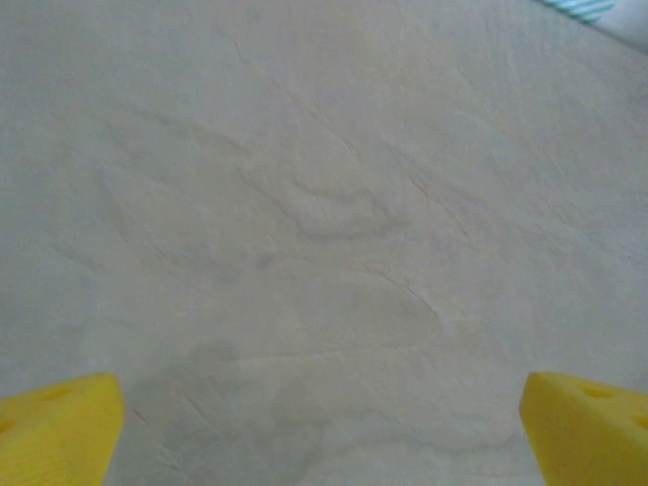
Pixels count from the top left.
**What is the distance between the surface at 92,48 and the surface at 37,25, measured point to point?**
2.8 centimeters

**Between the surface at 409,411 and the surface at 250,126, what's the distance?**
17.5 centimeters

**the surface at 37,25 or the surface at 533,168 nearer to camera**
the surface at 37,25

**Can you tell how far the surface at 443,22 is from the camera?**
29.1 centimeters

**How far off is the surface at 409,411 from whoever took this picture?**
20.0 centimeters

